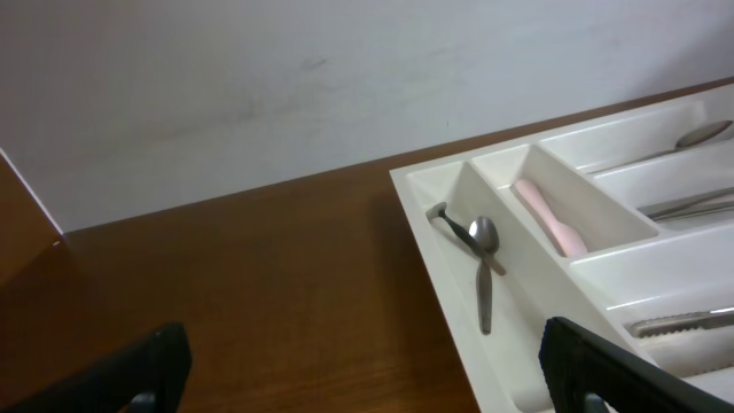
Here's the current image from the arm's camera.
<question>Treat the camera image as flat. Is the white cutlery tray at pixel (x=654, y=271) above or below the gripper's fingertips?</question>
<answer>In the camera image, the white cutlery tray at pixel (x=654, y=271) is above the gripper's fingertips.</answer>
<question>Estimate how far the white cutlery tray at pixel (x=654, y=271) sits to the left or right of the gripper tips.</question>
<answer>Should be 21.1 centimeters right.</answer>
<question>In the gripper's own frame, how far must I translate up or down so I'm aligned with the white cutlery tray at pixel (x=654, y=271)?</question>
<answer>It's 8.9 centimeters down in the gripper's frame.</answer>
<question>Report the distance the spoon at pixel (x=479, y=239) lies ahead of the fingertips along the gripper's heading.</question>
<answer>24.7 centimeters in the pointing direction.</answer>
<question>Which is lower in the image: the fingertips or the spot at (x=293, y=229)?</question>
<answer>In the image, the fingertips appear lower than the spot at (x=293, y=229).</answer>
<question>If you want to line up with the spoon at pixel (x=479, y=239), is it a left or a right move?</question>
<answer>That's right.</answer>
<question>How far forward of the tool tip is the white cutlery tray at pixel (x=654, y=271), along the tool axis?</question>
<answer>Around 15.2 centimeters to go.</answer>
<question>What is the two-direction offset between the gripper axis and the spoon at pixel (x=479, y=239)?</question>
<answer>Move 11.1 centimeters right and 11.8 centimeters down.</answer>
